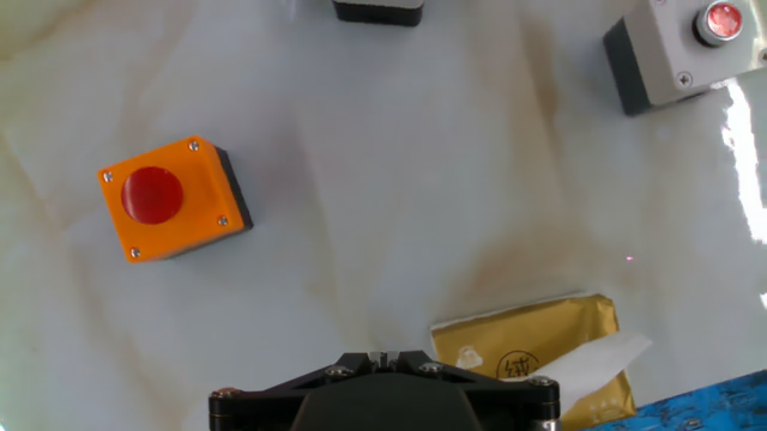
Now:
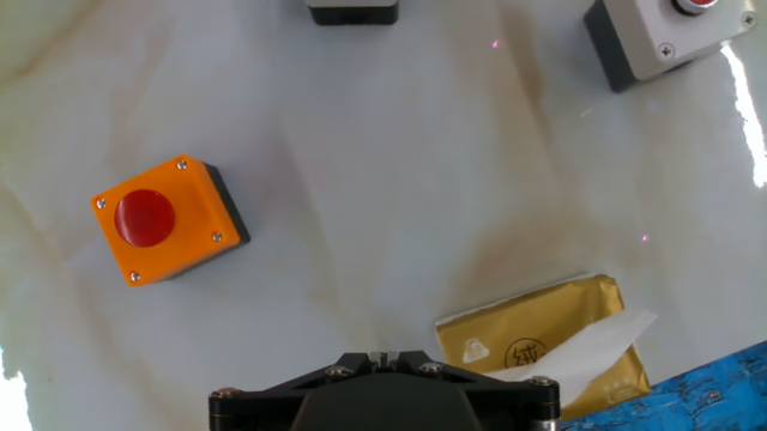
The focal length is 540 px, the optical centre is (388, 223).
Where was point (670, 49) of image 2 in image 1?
[688, 78]
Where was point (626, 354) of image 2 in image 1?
[616, 378]
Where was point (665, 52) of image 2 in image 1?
[683, 80]
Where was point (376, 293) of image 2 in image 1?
[374, 292]
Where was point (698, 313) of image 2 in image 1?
[687, 340]
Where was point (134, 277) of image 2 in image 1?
[135, 253]
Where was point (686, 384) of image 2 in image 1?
[667, 410]
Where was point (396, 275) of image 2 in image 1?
[394, 276]
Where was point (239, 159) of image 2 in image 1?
[249, 146]
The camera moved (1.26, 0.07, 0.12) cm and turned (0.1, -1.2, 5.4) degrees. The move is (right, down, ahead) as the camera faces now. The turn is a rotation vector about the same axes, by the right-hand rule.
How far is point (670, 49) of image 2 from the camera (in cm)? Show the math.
Same point in image 1: (688, 78)
Lens distortion: small
Corrected for the turn = (688, 78) rotated by (-0.1, 1.2, -5.4) degrees = (688, 49)
Shift in x = 688 − 670 = 18 px
Pixels from centre = 688 − 388 = 300 px
Depth = (focal length × move right − pixels from centre × move ahead) / shift = (540 × 1.26 − 300 × 0.12) / 18 = (680.4 − 36) / 18 = 644.4 / 18 = 35.8 cm
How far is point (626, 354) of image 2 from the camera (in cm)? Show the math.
Same point in image 1: (616, 378)
Lens distortion: small
Corrected for the turn = (616, 378) rotated by (-0.1, 1.2, -5.4) degrees = (643, 358)
Shift in x = 643 − 626 = 17 px
Pixels from centre = 643 − 388 = 255 px
Depth = (focal length × move right − pixels from centre × move ahead) / shift = (540 × 1.26 − 255 × 0.12) / 17 = (680.4 − 30.6) / 17 = 649.8 / 17 = 38.2 cm
